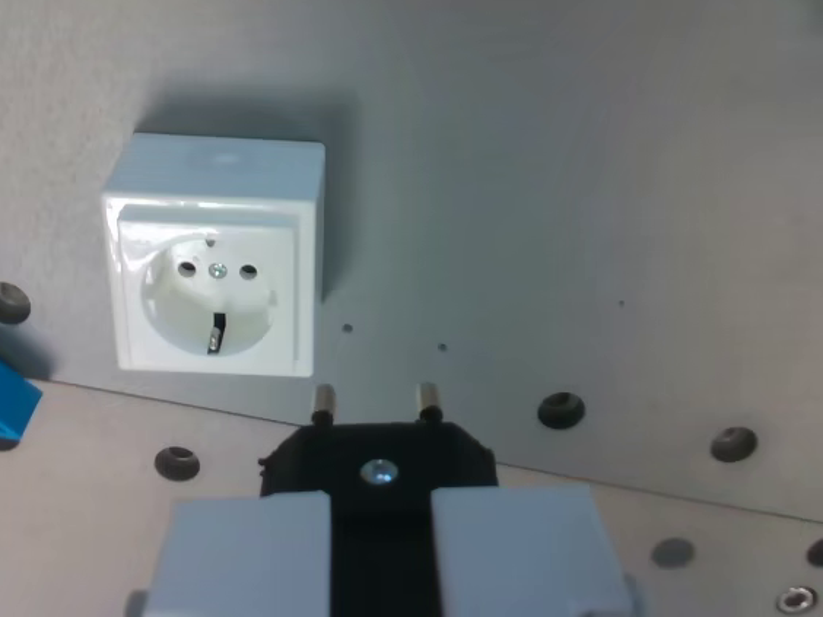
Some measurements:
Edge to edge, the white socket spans 6.1 cm.
